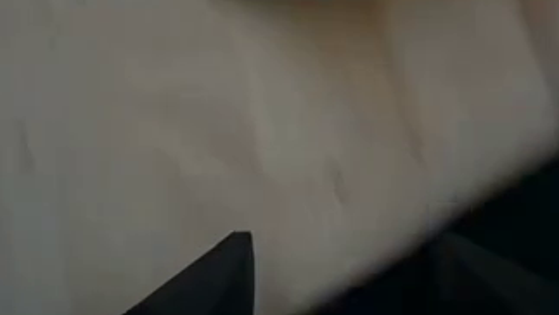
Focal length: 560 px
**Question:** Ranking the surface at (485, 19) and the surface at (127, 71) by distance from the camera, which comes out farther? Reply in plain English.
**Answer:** That would be the surface at (485, 19).

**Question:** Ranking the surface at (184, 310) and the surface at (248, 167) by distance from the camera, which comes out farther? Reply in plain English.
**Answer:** That would be the surface at (248, 167).

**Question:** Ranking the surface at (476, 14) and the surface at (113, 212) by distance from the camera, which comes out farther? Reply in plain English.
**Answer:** That would be the surface at (476, 14).

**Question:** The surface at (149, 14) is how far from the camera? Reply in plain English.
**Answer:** 5.7 inches or so.

